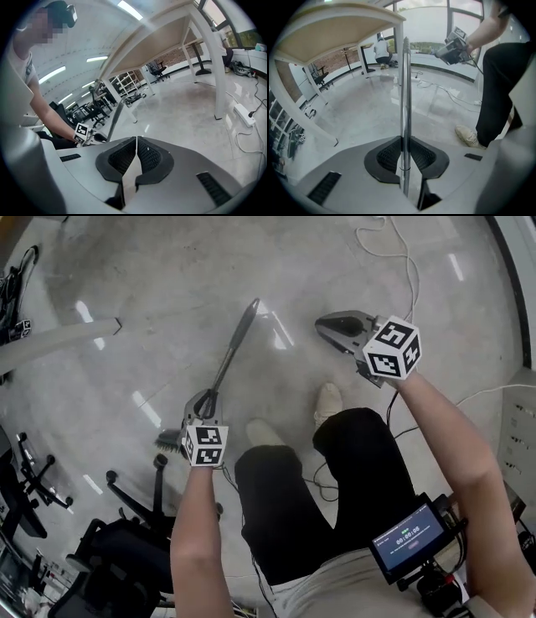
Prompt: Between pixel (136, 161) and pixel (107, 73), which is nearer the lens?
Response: Pixel (136, 161).

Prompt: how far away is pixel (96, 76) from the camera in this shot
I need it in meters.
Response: 4.57 m.

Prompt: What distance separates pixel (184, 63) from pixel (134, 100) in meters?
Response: 2.93 m.

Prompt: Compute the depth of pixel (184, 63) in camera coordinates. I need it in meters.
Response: 2.13 m.

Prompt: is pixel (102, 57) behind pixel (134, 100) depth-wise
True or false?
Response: True.

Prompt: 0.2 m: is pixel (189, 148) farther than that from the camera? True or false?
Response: True.

